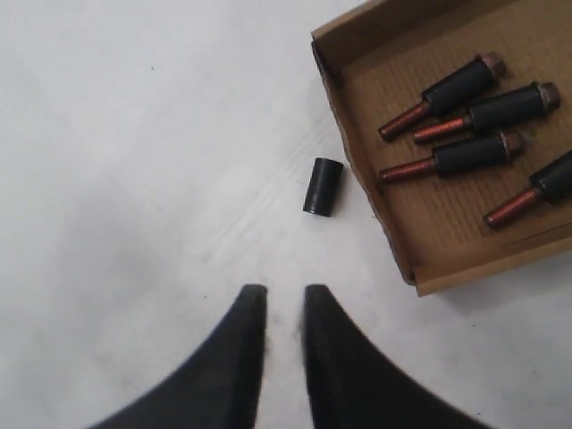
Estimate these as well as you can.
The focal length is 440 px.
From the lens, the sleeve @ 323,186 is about 260 millimeters away.
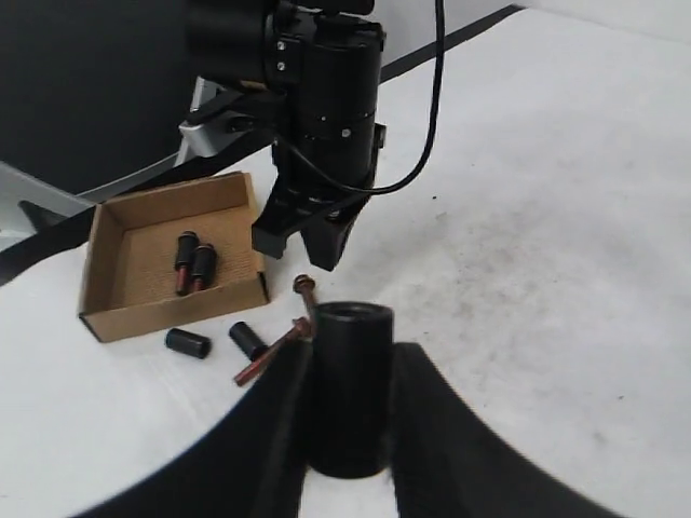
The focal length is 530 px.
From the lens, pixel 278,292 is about 479 millimeters away.
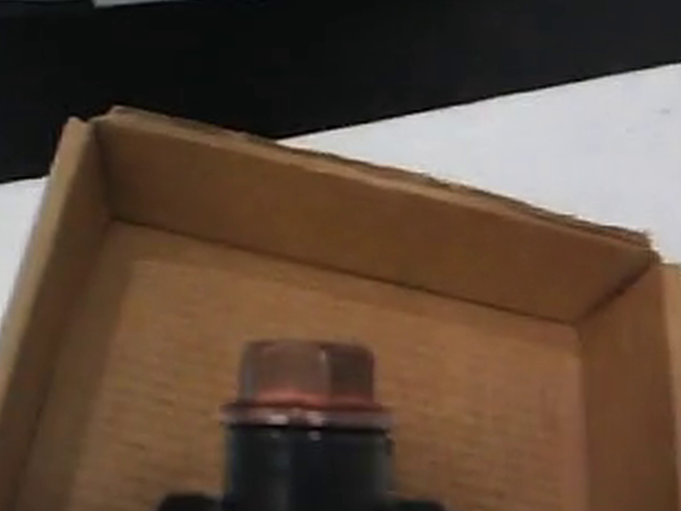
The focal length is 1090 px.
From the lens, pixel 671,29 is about 371 millimeters away.
